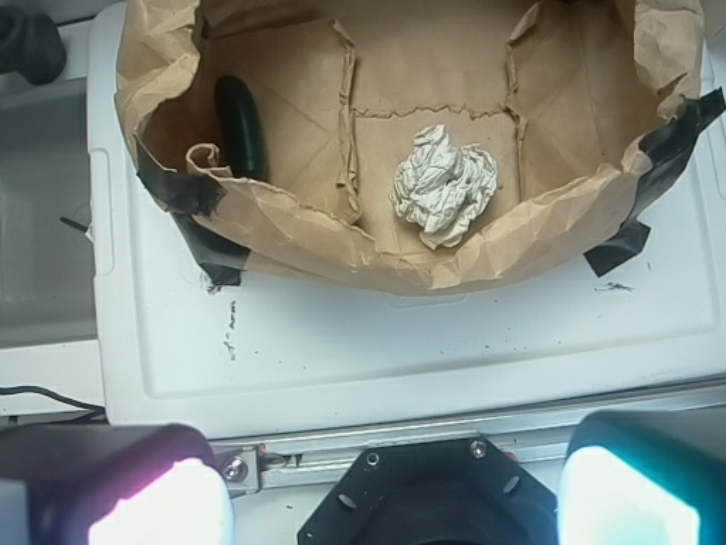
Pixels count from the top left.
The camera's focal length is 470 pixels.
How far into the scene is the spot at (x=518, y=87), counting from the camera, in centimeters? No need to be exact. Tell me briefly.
Looks like 29 centimetres.
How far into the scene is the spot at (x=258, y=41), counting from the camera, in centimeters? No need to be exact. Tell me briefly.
Looks like 30 centimetres.
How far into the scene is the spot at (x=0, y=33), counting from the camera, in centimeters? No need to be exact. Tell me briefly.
Looks like 29 centimetres.
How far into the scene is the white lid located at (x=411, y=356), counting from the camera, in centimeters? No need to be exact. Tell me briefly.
Looks like 28 centimetres.
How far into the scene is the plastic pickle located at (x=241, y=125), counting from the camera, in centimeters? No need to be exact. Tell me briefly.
Looks like 27 centimetres.
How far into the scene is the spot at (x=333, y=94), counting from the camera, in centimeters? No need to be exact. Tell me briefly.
Looks like 29 centimetres.
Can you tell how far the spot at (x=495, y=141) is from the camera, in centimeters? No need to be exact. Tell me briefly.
29 centimetres or so.
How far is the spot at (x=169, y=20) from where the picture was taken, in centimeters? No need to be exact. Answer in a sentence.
I'd say 19 centimetres.
